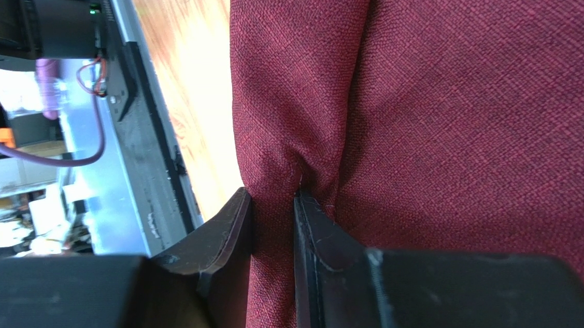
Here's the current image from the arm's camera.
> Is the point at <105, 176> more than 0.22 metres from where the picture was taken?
Yes.
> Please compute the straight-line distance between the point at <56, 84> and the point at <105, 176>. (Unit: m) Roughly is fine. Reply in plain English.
My estimate is 0.32 metres.
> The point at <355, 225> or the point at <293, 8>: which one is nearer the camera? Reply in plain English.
Closer: the point at <293, 8>
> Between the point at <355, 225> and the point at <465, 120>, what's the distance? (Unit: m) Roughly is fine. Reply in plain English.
About 0.06 metres, straight-line.
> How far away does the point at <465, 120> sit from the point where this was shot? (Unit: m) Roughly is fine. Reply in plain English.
Its depth is about 0.10 metres.
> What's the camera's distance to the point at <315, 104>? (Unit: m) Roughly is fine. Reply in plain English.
I'd estimate 0.12 metres.
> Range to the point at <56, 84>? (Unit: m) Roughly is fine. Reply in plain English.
I'd estimate 0.66 metres.
